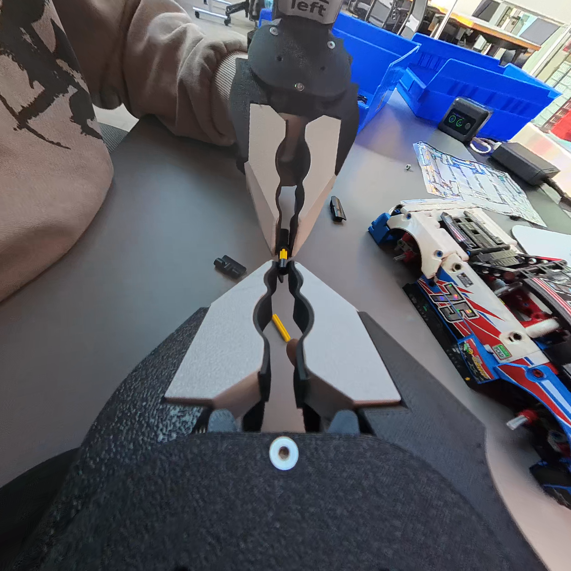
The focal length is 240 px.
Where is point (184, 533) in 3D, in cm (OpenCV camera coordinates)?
(-1.7, 4.1, 4.0)

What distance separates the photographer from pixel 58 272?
0.574 ft

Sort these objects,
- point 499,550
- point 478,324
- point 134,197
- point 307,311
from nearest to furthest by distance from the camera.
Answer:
point 499,550
point 307,311
point 478,324
point 134,197

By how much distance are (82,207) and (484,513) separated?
0.878 ft

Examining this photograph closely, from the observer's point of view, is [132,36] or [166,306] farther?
[132,36]

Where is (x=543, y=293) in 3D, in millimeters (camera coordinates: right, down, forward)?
(176, 5, 163)

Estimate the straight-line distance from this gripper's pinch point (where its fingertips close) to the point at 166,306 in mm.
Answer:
97

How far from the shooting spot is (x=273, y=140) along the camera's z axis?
0.162 meters

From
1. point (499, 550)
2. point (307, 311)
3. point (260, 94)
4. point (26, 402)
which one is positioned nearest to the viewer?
point (499, 550)

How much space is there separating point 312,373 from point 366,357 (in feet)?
0.061

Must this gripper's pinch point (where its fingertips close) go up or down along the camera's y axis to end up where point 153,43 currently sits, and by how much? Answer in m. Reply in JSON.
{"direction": "up", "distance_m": 0.238}

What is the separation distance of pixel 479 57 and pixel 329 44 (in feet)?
2.475

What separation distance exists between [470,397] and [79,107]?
400 millimetres

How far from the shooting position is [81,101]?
208 millimetres

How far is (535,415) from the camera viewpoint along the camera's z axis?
16.7 centimetres

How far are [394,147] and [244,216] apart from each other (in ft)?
1.131

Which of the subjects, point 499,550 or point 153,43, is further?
point 153,43

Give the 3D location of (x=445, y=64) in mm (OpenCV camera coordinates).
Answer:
(310, -428, 463)

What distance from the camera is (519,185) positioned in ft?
1.469

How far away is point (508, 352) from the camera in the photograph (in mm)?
172

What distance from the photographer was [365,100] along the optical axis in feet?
1.634

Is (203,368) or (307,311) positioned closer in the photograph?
(203,368)

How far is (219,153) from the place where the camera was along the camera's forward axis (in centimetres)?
30.5

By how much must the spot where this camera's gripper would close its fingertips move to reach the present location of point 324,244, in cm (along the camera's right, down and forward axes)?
(4.1, -2.9, 9.8)

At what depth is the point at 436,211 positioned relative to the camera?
9.57 inches

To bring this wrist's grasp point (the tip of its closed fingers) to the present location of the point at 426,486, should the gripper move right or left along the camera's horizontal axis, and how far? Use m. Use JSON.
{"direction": "right", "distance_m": 0.026}

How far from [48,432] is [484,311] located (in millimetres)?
290
